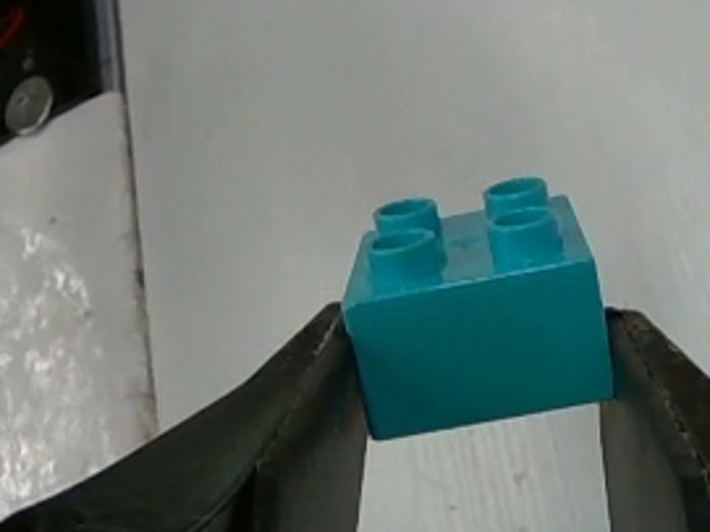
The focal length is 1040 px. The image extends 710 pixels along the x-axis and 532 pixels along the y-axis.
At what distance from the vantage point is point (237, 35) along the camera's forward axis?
1.545 ft

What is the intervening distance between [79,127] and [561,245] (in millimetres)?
411

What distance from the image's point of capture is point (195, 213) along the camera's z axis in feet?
1.499

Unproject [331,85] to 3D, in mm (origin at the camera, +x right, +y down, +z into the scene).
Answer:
(-9, -76, 435)

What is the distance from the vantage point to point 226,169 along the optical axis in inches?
17.86

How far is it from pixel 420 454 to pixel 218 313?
112 millimetres

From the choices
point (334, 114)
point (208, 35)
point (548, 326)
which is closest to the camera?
point (548, 326)

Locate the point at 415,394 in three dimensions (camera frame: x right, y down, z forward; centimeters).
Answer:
(0.8, 1.6, 13.2)

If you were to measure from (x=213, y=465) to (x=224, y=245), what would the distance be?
354 mm

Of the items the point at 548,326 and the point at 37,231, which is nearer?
the point at 548,326

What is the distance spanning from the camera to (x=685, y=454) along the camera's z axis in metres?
0.088

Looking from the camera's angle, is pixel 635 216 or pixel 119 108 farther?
pixel 119 108

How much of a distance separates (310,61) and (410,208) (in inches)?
12.09

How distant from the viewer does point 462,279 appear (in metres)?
0.128

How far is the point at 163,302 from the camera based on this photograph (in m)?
0.453

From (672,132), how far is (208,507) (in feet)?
0.992

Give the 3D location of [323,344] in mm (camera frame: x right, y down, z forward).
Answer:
(-3, 9, 128)

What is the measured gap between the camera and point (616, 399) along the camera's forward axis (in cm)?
12.6

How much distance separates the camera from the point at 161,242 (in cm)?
46.3

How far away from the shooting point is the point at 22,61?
0.536 metres

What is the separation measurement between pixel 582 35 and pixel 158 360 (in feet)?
0.718

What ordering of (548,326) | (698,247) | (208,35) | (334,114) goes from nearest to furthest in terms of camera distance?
(548,326)
(698,247)
(334,114)
(208,35)
